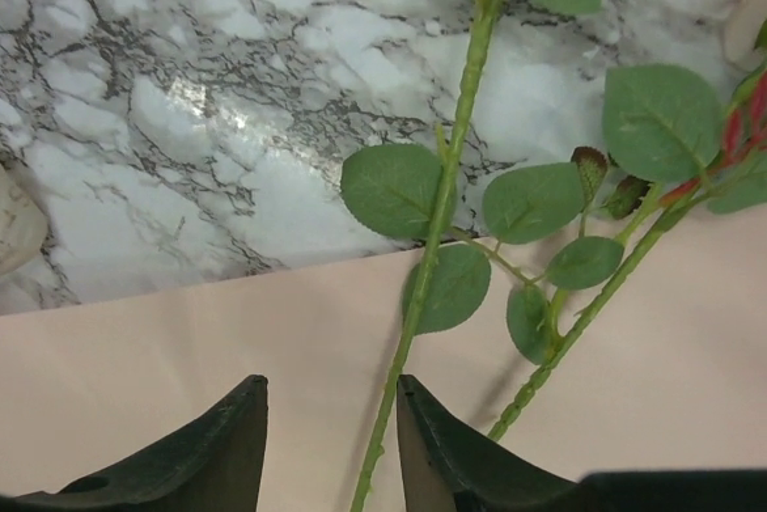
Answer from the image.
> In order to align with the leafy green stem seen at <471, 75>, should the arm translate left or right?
right
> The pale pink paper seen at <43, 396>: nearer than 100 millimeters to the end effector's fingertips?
no
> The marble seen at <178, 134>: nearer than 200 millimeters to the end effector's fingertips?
yes
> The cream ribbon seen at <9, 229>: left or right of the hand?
left
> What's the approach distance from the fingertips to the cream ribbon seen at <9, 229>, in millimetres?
75 millimeters
